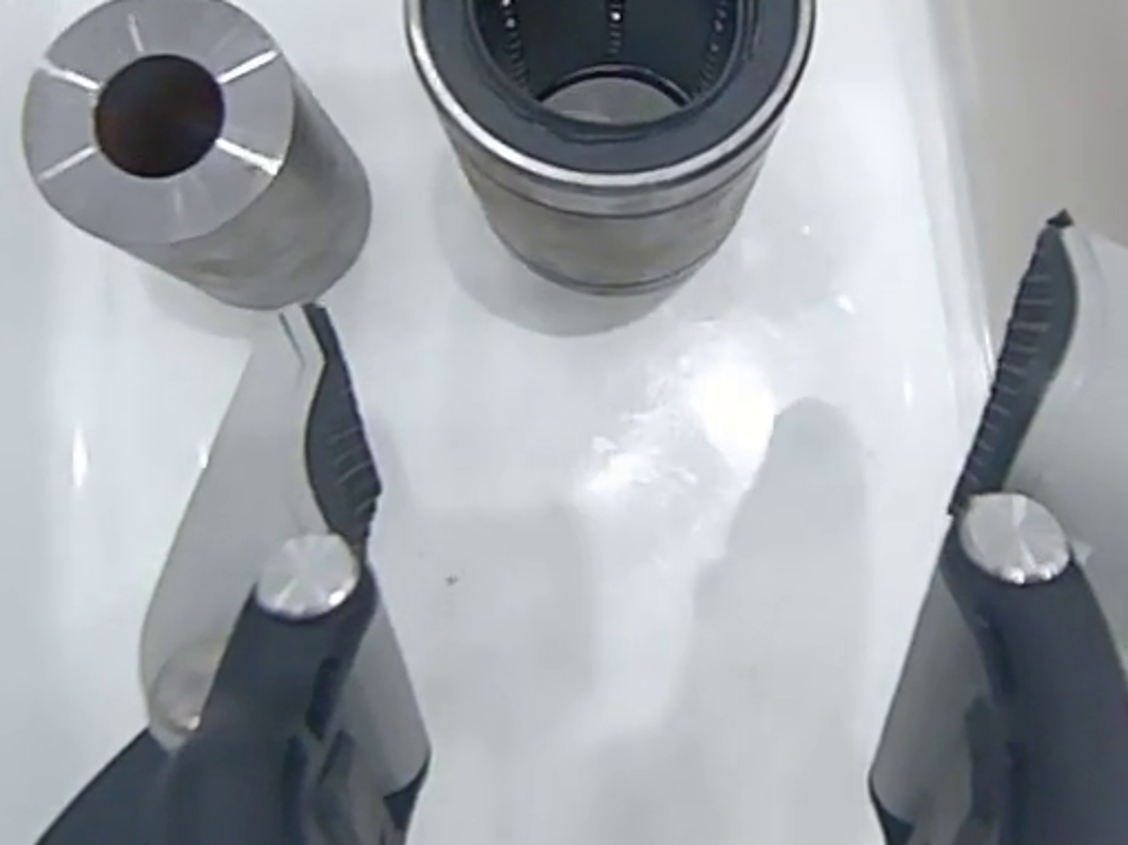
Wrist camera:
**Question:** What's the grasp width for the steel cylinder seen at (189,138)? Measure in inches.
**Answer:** 1.4 inches.

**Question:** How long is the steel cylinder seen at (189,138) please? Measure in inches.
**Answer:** 2.1 inches.

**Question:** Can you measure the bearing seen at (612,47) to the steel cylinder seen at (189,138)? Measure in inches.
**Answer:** 2.6 inches.

